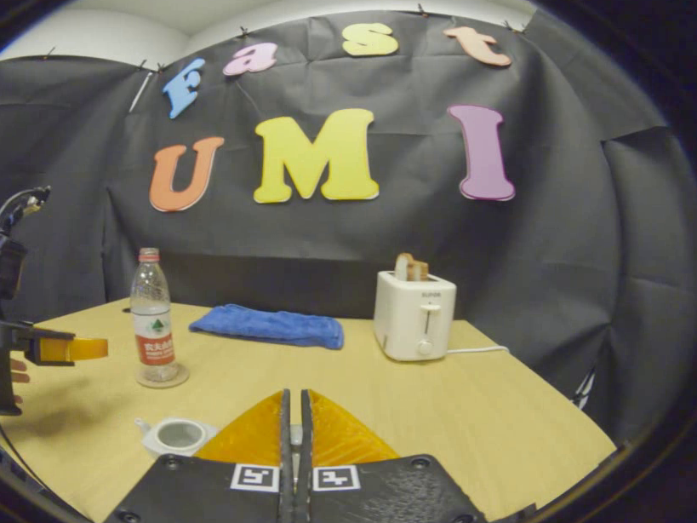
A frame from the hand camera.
1. is the camera less than 100 cm away from the spot at [298, 182]
Yes
2. How far apart are the spot at [298, 182] and the spot at [528, 253] in real space, point to point?
About 66.8 cm
3. Estimate, in the real 3D scene, the distance from the spot at [232, 278] to the spot at [261, 85].
About 77.2 cm
4. Need to know how much deeper the spot at [235, 94] is than the spot at [448, 139].
About 13.6 cm
5. What's the depth of the spot at [247, 382] in this frame?
About 36.5 cm
